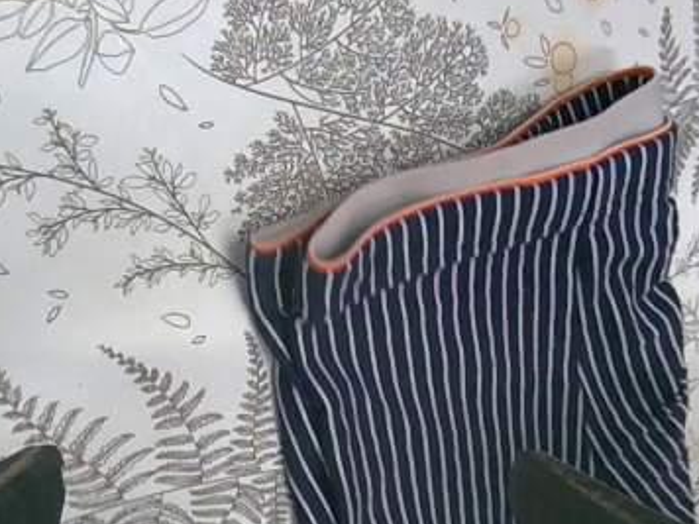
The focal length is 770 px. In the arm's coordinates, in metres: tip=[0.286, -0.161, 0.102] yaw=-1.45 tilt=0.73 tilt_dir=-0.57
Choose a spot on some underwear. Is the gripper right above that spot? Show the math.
Underwear: pixel (468, 316)
Where the gripper would land: (145, 355)
Offset right in the image ≈ 0.107 m
Offset up in the image ≈ 0.000 m
Image right, in the arm's axes = (cos(yaw), sin(yaw)) = (cos(-1.45), sin(-1.45)) = (0.121, -0.993)
Image up, in the arm's axes = (-sin(yaw), cos(yaw)) = (0.993, 0.121)
Move = offset right × image right + offset up × image up = 0.107 × (0.121, -0.993) + 0.000 × (0.993, 0.121) = (0.013, -0.106) m
Target = tip + move = (0.286, -0.161) + (0.013, -0.106) = (0.299, -0.267) m
Length of the move = √(0.013² + (-0.106)²) = 0.107 m
Lined up (within 0.02 m)? 0.107 ≥ 0.02, so no
